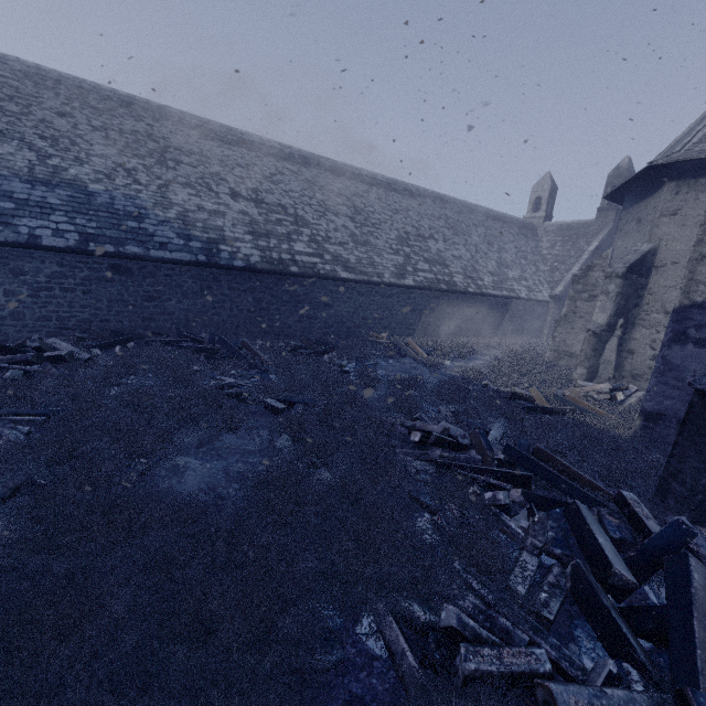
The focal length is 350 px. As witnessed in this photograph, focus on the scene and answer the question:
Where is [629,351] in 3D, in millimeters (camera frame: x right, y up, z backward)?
(9039, 54, -11547)

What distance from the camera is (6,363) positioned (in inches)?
297

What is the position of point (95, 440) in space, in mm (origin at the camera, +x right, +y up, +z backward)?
(-3600, -1226, -4934)

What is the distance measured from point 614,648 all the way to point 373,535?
7.41 ft

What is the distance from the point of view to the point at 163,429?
558 cm

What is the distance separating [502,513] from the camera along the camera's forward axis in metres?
4.79

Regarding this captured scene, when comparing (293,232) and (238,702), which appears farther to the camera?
(293,232)

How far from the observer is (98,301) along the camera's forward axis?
1029 centimetres

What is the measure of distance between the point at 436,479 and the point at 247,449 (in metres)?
3.07

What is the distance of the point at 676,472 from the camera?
188 inches

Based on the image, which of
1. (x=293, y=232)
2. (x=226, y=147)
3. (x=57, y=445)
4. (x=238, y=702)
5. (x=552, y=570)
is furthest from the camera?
(x=226, y=147)

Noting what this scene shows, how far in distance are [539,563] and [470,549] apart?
0.97 meters

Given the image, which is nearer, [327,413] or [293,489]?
[293,489]

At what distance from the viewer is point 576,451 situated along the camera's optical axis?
6848 millimetres

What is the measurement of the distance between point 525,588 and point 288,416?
4354mm

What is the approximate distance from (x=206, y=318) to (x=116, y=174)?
18.1 feet

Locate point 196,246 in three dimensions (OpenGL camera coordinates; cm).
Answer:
(-512, 349, -1158)

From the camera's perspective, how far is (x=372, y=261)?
622 inches

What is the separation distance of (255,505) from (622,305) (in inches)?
487

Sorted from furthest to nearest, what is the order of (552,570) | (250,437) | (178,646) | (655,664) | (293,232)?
(293,232)
(250,437)
(552,570)
(655,664)
(178,646)

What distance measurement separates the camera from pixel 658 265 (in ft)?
35.7

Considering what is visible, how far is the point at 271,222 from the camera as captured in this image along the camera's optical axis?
1406 centimetres

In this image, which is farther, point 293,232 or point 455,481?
point 293,232
